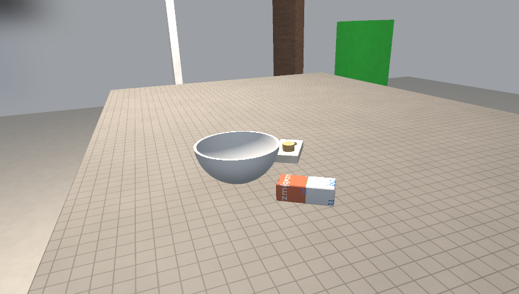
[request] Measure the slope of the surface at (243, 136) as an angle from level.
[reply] roughly 79°
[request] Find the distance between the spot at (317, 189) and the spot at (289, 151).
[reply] roughly 4.7in
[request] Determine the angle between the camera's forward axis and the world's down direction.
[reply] roughly 70°
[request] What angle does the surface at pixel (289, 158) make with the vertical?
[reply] roughly 1°
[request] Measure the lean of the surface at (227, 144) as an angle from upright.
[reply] roughly 21°
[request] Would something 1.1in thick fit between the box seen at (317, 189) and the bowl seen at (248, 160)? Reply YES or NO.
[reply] NO
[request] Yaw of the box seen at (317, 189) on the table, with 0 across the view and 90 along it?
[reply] roughly 15°
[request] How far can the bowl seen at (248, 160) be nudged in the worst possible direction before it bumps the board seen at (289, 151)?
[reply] roughly 0.7in
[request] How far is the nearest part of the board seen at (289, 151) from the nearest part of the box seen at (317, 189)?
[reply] roughly 2.9in
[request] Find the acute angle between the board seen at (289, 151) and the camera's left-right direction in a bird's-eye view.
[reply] roughly 76°
